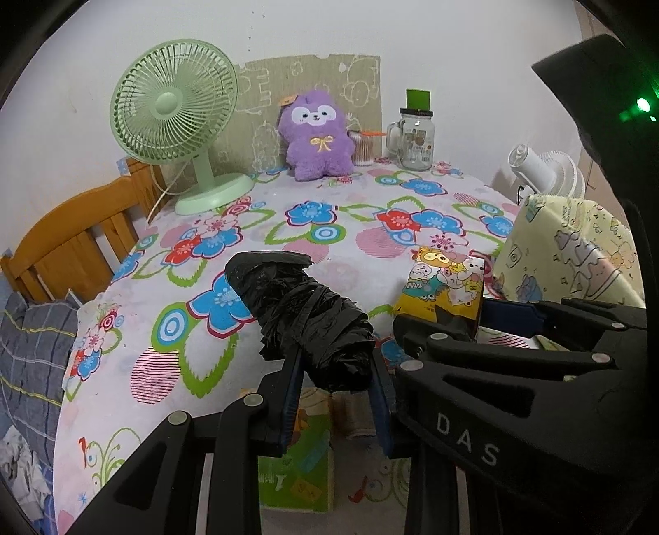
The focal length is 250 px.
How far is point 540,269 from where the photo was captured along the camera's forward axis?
148mm

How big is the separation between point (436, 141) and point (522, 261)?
1.916 feet

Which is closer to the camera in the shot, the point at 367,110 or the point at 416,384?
the point at 416,384

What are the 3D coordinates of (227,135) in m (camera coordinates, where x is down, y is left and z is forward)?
(-0.350, 0.239, 0.470)

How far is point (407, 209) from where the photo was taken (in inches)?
13.52

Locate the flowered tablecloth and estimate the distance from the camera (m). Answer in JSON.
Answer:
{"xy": [255, 231], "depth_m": 0.323}

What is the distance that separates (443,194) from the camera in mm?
389

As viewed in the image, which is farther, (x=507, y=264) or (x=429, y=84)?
(x=429, y=84)

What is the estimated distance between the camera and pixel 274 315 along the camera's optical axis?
5.05 inches

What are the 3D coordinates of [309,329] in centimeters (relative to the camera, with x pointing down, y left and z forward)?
(1.9, 1.0, 11.5)

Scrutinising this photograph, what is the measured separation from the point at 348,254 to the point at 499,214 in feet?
0.904

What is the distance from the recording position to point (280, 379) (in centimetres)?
8.7

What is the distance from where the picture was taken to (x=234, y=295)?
0.231 m

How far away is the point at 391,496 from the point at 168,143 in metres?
0.471

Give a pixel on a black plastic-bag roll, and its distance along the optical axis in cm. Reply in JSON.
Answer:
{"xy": [301, 317], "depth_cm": 12.3}

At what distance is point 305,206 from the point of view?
14.09 inches

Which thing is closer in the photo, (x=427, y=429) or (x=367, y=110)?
(x=427, y=429)

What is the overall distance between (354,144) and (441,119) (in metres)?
0.310

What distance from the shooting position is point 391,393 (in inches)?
3.11
